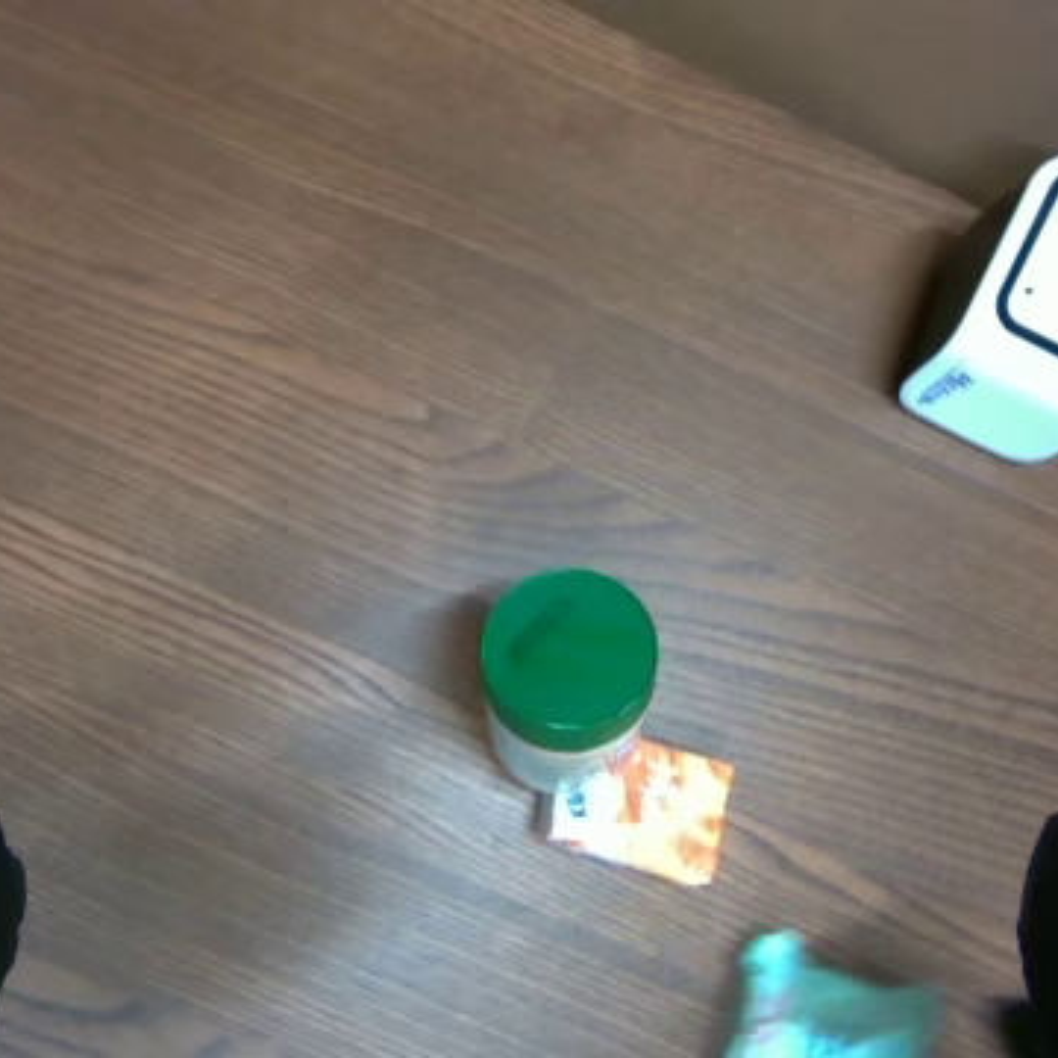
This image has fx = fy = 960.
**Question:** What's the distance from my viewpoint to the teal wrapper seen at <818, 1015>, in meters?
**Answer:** approx. 0.424 meters

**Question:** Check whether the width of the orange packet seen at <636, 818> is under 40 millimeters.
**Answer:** no

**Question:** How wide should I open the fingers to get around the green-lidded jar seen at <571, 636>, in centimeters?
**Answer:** approx. 6.1 centimeters

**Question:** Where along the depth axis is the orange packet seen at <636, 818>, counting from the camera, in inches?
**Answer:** approx. 15.9 inches

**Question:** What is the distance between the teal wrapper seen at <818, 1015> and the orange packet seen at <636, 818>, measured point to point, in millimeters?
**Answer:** approx. 130 millimeters

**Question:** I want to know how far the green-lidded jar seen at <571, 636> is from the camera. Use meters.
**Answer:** approx. 0.355 meters

